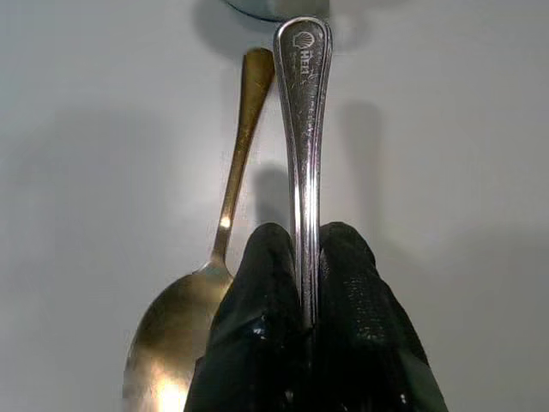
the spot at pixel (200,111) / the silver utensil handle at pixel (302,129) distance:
8.4 cm
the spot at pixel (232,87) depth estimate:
17.3 cm
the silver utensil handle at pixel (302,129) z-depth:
9.6 cm
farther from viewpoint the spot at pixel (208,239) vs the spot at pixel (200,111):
The spot at pixel (200,111)
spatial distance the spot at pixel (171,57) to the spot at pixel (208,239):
9.9 cm
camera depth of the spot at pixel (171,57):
17.6 cm
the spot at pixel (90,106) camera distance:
15.7 cm
